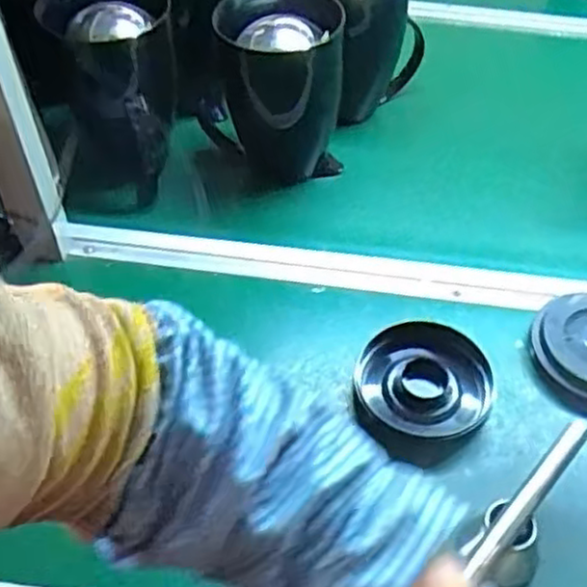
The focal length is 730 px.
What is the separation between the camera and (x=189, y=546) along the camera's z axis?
1.152ft

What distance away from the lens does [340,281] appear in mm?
745

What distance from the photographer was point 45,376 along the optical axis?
0.979 feet

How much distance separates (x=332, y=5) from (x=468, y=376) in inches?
16.11

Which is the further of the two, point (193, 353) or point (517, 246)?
point (517, 246)

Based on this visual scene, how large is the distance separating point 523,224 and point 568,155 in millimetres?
152

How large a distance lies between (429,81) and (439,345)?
0.410 metres

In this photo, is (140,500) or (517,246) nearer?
(140,500)

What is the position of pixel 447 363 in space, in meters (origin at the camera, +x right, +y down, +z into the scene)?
(0.144, 0.065, 0.675)

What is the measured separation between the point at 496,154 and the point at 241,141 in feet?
1.033

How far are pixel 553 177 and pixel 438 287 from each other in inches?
9.84

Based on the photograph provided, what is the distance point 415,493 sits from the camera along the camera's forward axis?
357 millimetres

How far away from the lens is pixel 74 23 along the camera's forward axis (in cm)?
75.1

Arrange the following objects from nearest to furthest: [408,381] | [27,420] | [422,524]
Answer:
[27,420] → [422,524] → [408,381]

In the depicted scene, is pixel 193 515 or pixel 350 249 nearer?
pixel 193 515

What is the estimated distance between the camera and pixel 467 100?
0.947 m

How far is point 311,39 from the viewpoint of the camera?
2.429 feet

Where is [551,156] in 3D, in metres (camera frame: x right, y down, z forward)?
(0.326, -0.173, 0.902)

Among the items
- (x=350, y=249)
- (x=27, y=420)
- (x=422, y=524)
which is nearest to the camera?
(x=27, y=420)

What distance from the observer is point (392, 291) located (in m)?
0.740

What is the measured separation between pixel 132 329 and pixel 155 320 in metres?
0.013

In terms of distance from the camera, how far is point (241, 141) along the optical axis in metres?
0.895

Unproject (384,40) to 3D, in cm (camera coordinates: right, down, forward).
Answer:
(11.0, -30.5, 87.4)
